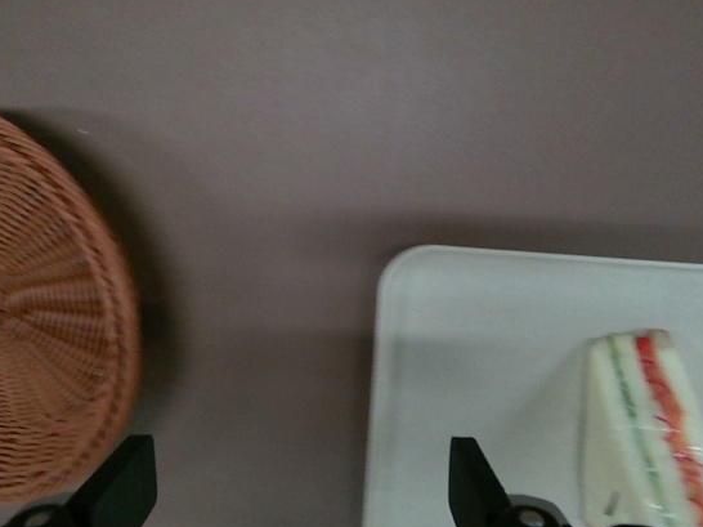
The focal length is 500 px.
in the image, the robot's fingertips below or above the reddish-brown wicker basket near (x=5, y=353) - below
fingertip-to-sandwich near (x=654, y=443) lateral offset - right 19 cm
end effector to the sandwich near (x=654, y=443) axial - 11 cm
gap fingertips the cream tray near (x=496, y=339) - 21 cm
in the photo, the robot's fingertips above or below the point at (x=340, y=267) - below
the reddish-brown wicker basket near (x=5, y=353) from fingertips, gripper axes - left 25 cm, down 4 cm, forward 22 cm
